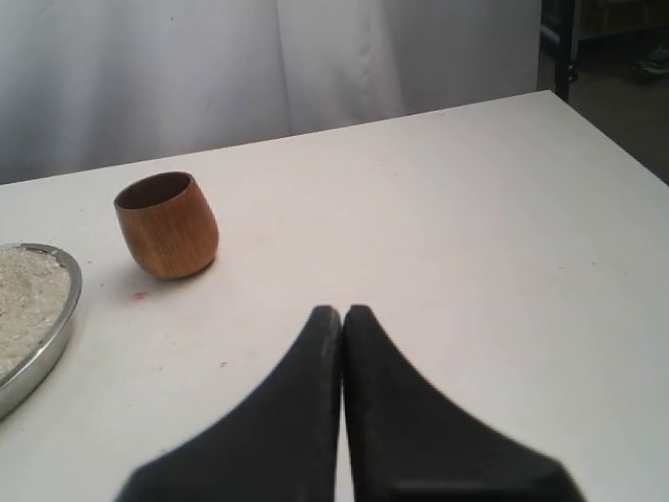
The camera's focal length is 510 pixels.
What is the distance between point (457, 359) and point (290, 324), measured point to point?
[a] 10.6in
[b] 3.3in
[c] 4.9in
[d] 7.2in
c
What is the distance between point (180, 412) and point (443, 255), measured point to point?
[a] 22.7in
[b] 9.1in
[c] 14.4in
b
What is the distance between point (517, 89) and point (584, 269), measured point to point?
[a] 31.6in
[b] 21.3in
b
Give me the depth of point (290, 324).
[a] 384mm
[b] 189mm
a
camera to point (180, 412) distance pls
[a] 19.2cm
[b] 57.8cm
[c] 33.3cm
c
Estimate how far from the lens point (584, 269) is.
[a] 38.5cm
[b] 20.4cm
a
